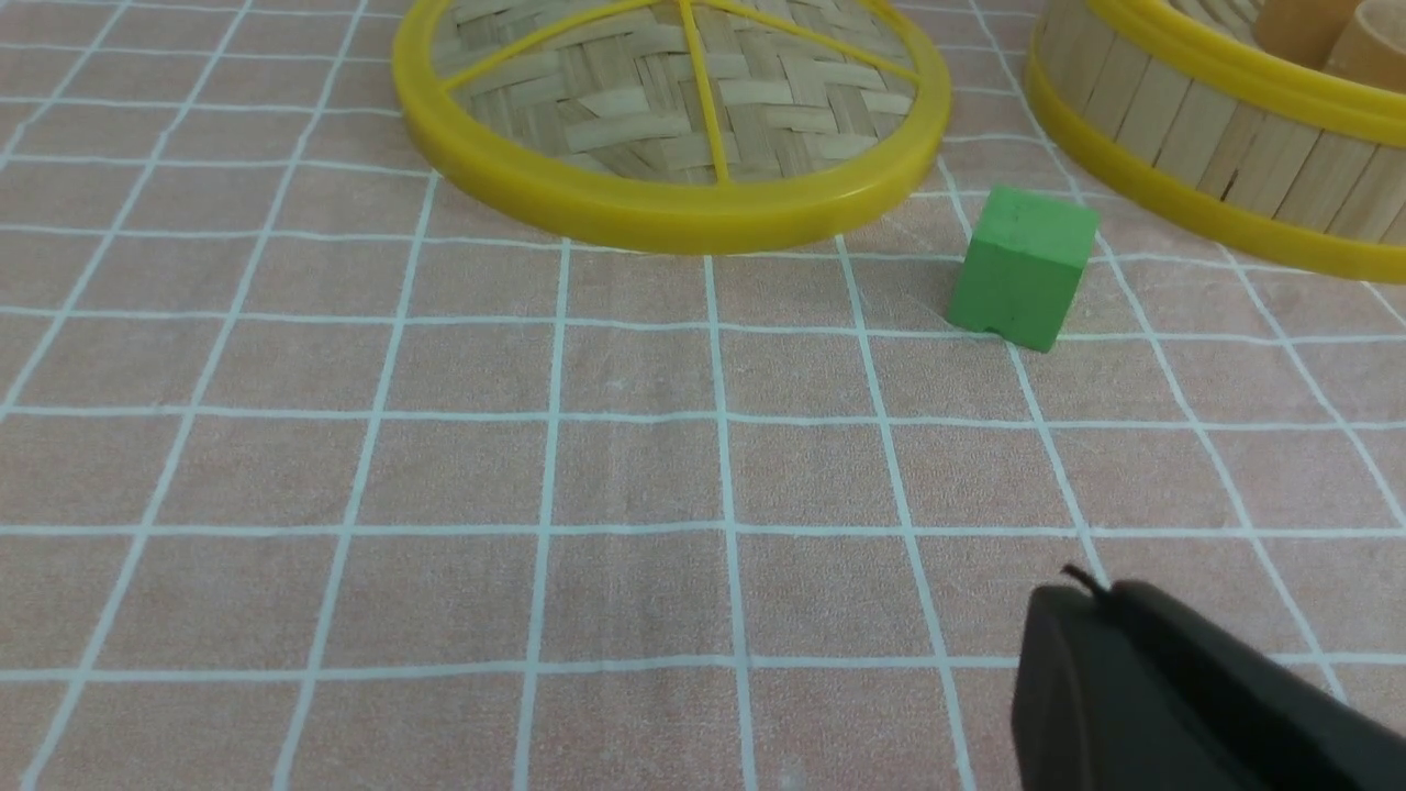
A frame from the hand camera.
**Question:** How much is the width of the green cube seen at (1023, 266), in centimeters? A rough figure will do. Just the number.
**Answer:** 3

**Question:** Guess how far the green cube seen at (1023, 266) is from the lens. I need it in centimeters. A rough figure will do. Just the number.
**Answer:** 30

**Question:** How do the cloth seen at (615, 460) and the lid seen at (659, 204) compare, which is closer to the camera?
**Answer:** cloth

